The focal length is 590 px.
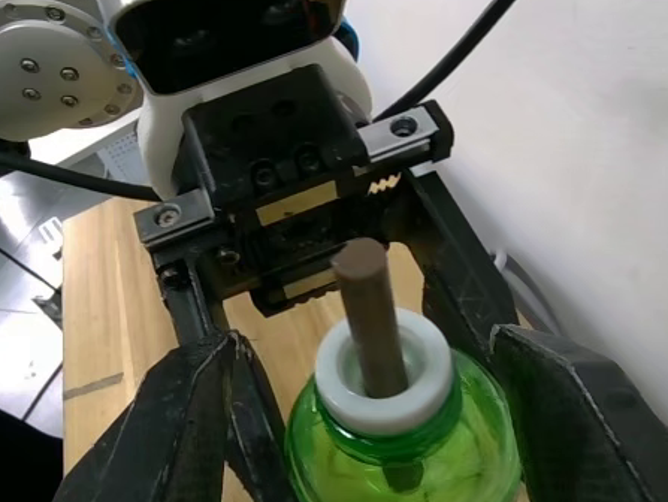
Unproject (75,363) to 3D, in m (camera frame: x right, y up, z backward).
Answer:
(-0.191, -0.084, -0.422)

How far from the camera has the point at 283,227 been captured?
144mm

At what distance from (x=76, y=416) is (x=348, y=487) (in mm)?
347

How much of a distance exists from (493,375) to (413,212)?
52 millimetres

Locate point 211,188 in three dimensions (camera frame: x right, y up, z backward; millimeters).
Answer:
(-26, 13, -126)

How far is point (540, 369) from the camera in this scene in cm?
8.8

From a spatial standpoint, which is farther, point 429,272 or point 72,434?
point 72,434

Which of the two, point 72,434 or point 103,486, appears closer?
point 103,486

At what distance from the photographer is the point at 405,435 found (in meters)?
0.091

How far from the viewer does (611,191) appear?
26.3cm

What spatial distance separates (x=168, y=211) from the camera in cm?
13.5

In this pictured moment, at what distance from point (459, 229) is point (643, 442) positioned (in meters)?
0.074

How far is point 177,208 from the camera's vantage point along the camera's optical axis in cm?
13.4

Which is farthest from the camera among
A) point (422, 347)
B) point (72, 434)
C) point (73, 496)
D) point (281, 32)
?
point (72, 434)

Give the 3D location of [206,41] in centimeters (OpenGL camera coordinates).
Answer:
(-2.4, 4.0, -11.2)

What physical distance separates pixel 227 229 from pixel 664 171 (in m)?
0.176

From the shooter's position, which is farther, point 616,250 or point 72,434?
point 72,434

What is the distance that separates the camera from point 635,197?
24.9 cm

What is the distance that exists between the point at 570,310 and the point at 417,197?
0.257m

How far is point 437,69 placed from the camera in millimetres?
185

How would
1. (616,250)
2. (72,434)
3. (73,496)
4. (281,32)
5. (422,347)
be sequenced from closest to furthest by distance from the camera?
(73,496)
(422,347)
(281,32)
(616,250)
(72,434)

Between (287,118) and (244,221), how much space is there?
25 mm

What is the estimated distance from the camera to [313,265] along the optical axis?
0.155 metres
